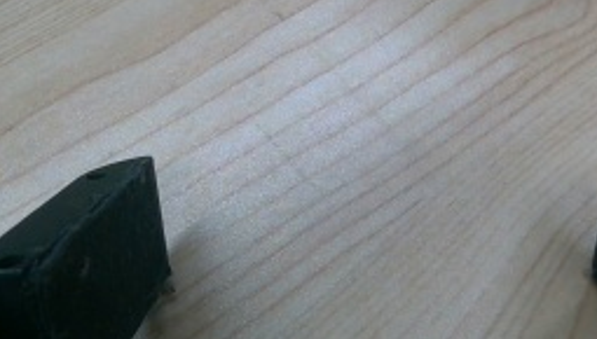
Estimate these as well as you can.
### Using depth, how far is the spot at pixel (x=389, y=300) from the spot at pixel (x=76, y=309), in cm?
approximately 5.4 cm

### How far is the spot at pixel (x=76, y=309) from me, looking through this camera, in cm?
approximately 6.7 cm

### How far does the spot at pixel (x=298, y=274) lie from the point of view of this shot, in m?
approximately 0.099 m

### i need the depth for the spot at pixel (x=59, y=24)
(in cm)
approximately 13.1 cm

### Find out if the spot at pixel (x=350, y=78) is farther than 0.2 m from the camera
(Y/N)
N

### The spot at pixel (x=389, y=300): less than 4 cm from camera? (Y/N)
N

